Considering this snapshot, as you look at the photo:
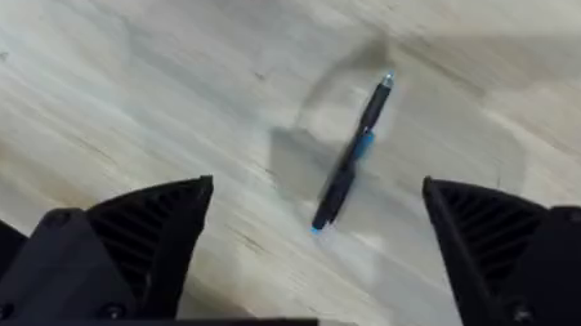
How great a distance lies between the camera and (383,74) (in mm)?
356

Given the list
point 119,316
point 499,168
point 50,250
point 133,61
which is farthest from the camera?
point 133,61

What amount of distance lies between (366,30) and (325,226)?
162 millimetres

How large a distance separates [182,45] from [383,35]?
15.8 cm

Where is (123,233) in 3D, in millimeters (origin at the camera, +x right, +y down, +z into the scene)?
(-50, 21, 145)

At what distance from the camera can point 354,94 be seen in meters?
0.36

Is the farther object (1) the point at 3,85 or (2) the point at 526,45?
(1) the point at 3,85

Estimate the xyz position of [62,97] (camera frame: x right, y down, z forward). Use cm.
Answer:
(-19.1, -5.6, 40.4)

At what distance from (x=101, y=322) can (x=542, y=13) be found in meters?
0.34

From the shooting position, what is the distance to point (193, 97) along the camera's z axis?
1.263 feet

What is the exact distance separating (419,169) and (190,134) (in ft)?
0.62

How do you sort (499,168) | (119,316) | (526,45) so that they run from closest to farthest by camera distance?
(119,316)
(526,45)
(499,168)

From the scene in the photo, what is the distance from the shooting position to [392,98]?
35.9 centimetres

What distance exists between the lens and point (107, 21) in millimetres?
382

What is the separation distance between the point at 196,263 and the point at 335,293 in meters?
0.12

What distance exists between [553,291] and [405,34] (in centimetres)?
26.7

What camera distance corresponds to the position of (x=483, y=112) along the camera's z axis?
0.35 m

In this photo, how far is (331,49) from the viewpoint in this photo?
357 millimetres

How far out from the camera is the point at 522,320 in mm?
107

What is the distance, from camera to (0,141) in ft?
1.39

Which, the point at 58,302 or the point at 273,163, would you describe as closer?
the point at 58,302

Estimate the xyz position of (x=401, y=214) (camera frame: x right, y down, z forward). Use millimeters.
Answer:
(90, 42, 380)

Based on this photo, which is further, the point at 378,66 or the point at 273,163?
the point at 273,163
